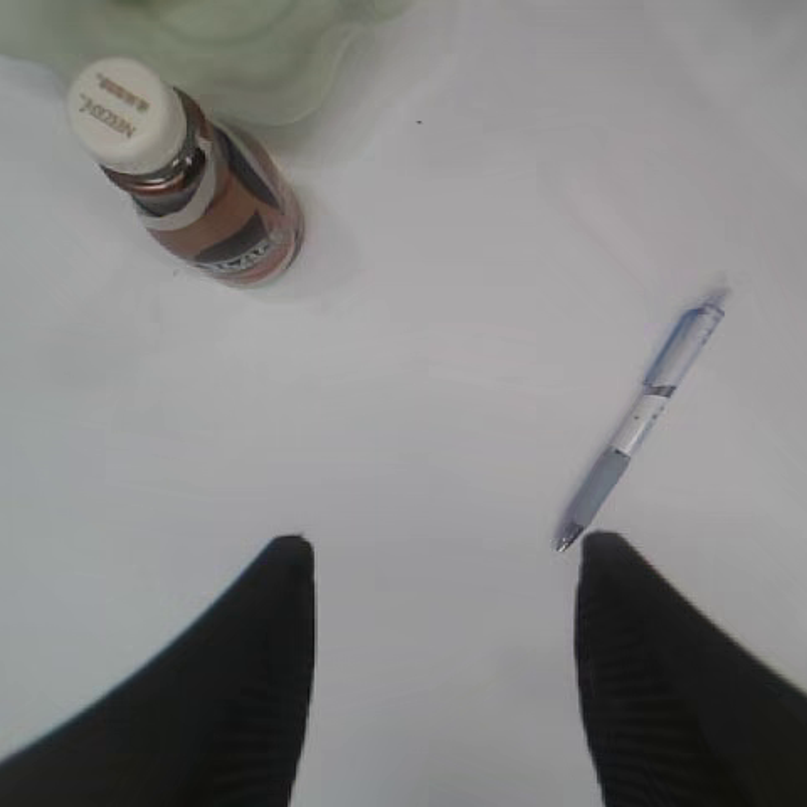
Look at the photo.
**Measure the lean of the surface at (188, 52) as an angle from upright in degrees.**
85 degrees.

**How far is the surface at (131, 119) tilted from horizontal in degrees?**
8 degrees.

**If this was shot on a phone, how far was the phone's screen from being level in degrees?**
3 degrees.

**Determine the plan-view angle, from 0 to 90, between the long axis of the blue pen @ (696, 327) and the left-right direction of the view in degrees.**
57 degrees.

